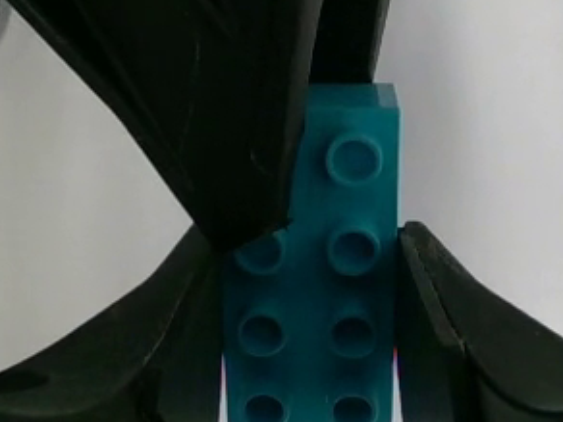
depth of the surface at [349, 326]
(a) 13.5 cm
(b) 3.7 cm
(c) 7.0 cm
(d) 25.8 cm
a
depth of the surface at [544, 158]
(a) 73.6 cm
(b) 149.4 cm
(c) 303.2 cm
(d) 36.3 cm
d
depth of the surface at [430, 26]
(a) 38.0 cm
(b) 13.1 cm
(c) 22.3 cm
a
depth of the surface at [87, 168]
(a) 41.2 cm
(b) 15.7 cm
(c) 66.9 cm
(d) 25.4 cm
a
